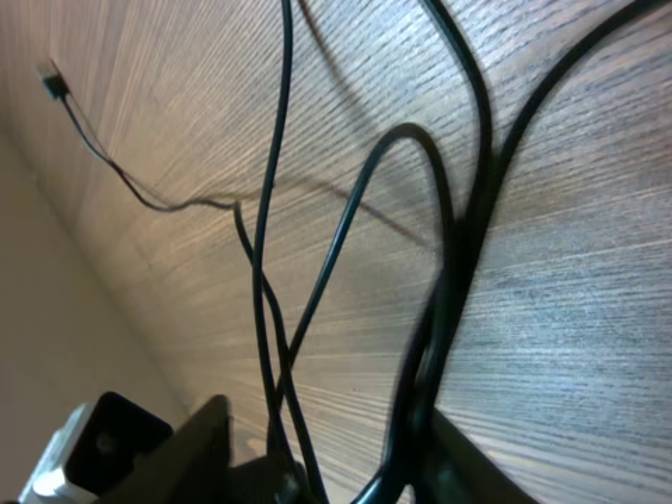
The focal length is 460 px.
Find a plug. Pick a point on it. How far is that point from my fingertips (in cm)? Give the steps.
Where the fingertips would meet: pixel (320, 417), depth ≈ 9.5 cm
Plug: pixel (48, 72), depth ≈ 38.1 cm
Forward = object depth - fingertip depth = 38.1 - 9.5 = 28.6 cm
Right of the fingertips ≈ -23.1 cm
Down from the fingertips ≈ -18.6 cm
Straight-line distance = √(forward² + right² + down²) = √(28.6² + (-23.1)² + (-18.6)²) = 41.2 cm
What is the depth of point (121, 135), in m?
0.337
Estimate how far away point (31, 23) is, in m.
0.354
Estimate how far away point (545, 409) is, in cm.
17.6
